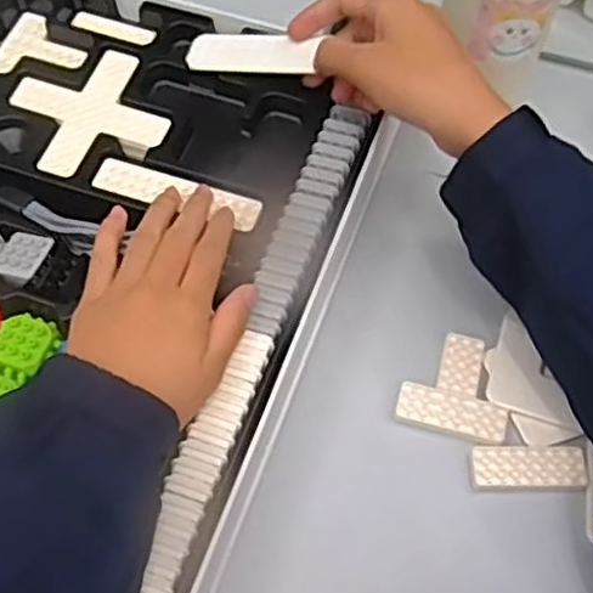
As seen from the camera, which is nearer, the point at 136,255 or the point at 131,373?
the point at 131,373

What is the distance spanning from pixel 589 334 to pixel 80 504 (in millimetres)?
254

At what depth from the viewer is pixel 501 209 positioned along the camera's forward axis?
0.394m

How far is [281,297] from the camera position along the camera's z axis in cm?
43.0

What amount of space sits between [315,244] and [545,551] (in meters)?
0.215

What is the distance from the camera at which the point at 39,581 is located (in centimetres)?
28.7

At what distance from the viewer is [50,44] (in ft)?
1.749

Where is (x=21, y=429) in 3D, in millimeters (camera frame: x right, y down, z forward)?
(-119, 58, 320)

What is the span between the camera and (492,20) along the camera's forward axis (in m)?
0.494

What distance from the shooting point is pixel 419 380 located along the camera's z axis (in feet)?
1.471

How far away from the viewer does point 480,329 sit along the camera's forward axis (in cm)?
47.5

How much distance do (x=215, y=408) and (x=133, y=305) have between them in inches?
2.66

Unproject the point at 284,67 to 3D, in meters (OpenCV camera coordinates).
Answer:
(-0.008, -0.144, 0.507)

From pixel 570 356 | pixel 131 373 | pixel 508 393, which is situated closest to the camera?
pixel 131 373

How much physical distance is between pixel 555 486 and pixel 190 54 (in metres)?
0.362

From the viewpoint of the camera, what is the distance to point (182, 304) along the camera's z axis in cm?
38.7

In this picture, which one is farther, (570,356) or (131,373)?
(570,356)

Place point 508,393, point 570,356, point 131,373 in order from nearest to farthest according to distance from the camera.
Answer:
point 131,373 < point 570,356 < point 508,393

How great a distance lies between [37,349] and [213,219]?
4.91 inches

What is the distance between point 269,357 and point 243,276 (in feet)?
0.176

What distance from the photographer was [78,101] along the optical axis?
1.656ft

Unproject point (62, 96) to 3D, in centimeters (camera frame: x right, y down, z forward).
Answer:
(-15.1, -12.6, 50.7)
